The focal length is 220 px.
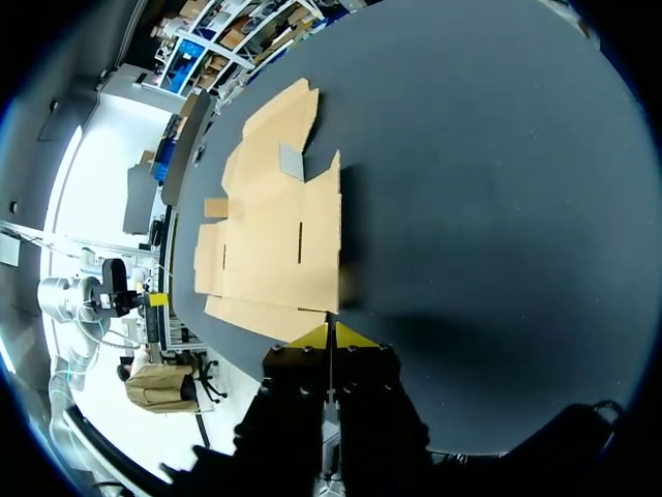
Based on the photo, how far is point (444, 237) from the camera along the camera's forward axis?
0.469 ft

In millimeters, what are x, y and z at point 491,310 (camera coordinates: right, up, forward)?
(106, -41, 114)

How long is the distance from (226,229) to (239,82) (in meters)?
2.865

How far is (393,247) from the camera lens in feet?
0.547

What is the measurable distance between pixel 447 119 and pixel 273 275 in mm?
248

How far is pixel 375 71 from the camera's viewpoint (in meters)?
0.202

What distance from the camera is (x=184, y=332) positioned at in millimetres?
2286

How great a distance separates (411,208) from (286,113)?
10.83 inches

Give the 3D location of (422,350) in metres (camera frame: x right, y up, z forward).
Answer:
(0.066, -0.075, 0.139)

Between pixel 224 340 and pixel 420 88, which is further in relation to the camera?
pixel 224 340

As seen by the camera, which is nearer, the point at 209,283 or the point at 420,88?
the point at 420,88

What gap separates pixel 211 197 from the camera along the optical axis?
44.6cm

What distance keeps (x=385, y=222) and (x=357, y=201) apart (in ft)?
0.118

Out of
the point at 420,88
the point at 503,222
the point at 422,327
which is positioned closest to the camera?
the point at 503,222

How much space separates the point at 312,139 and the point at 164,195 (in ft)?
5.668

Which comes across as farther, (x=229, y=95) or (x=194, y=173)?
(x=229, y=95)

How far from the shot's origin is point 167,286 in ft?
3.541

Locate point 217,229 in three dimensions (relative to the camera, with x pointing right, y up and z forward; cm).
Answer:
(-22.6, 3.8, 38.2)

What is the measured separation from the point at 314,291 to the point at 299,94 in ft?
1.019

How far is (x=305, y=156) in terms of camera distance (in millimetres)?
251

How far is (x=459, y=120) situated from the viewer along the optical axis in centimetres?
14.0

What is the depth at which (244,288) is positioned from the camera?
0.957 ft

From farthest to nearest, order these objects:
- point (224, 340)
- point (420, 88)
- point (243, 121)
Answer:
point (243, 121)
point (224, 340)
point (420, 88)
